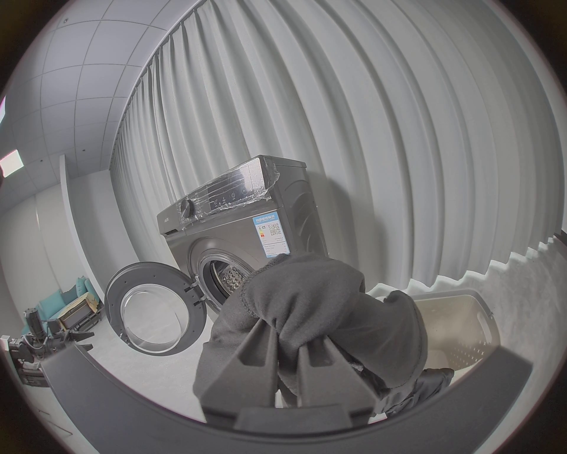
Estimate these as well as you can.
distance from camera to the spot at (416, 247)? roughly 680 millimeters
Is the spot at (257, 169) in front of the spot at (308, 117), as seen from the camera? yes
Say the depth of the spot at (368, 225). roughly 749 millimeters
